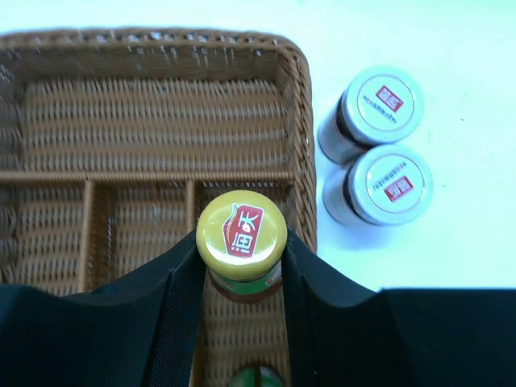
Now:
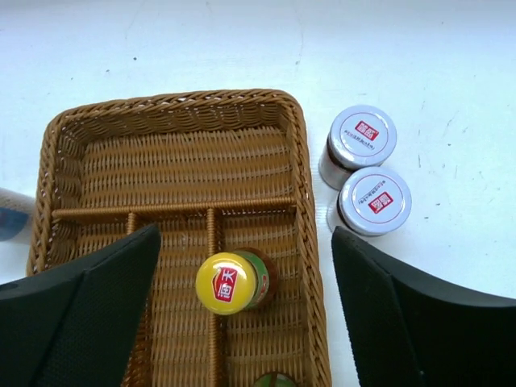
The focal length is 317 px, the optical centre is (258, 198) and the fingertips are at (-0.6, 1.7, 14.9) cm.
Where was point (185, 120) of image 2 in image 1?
[159, 64]
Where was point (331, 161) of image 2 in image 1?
[339, 131]
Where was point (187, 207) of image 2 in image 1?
[161, 177]
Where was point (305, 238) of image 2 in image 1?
[303, 221]
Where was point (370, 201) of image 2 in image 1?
[386, 186]
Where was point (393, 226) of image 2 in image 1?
[410, 218]
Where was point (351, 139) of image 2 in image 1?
[370, 107]
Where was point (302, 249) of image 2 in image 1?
[299, 233]
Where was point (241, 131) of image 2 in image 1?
[228, 83]
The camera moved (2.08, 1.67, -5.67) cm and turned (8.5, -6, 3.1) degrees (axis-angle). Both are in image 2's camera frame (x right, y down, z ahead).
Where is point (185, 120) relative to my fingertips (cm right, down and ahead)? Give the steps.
Match in image 1: (159, 64)
Lens distortion: small
Corrected for the turn = (159, 64) rotated by (-8.5, 6, -3.1) degrees = (193, 123)
Disparity in x = 193 - 185 = 8 px, too small to triangulate
Depth by eye: about 37.8 cm
Right of the camera = (x - centre x) * depth / focal length = (185 - 258) * 37.8 / 317 = -8.7 cm
Down from the camera = (y - centre y) * depth / focal length = (120 - 198) * 37.8 / 317 = -9.3 cm
From the fingertips = (right, down, depth) - fingertips = (-8.7, -9.3, 37.8) - (-0.6, 1.7, 14.9) = (-8.1, -11.0, 22.9) cm
Between the fingers? no
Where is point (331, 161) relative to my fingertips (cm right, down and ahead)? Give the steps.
Match in image 1: (339, 131)
Lens distortion: small
Corrected for the turn = (339, 131) rotated by (-8.5, 6, -3.1) degrees = (371, 172)
Disparity in x = 371 - 331 = 40 px
Pixels from centre = 371 - 258 = 113 px
Depth = (focal length * move right - pixels from centre * move ahead) / disparity = (317 * 2.08 - 113 * (-5.67)) / 40 = (659.36 - (-640.71)) / 40 = 1300.07 / 40 = 32.5 cm
Right of the camera = (x - centre x) * depth / focal length = (331 - 258) * 32.5 / 317 = 7.5 cm
Down from the camera = (y - centre y) * depth / focal length = (161 - 198) * 32.5 / 317 = -3.8 cm
From the fingertips = (right, down, depth) - fingertips = (7.5, -3.8, 32.5) - (-0.6, 1.7, 14.9) = (8.1, -5.5, 17.6) cm
Between the fingers? no
